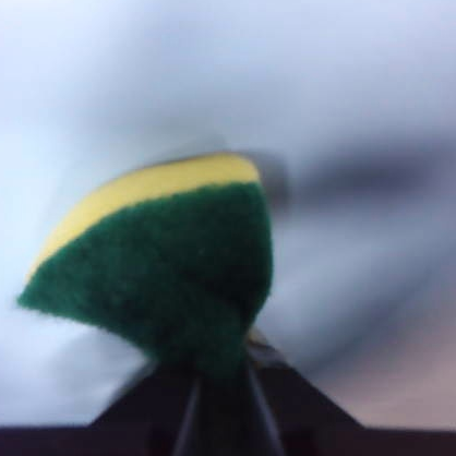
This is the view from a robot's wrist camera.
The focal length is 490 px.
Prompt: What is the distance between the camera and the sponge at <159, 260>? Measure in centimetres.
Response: 12.6 centimetres.

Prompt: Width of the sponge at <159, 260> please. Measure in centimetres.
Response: 5.7 centimetres.

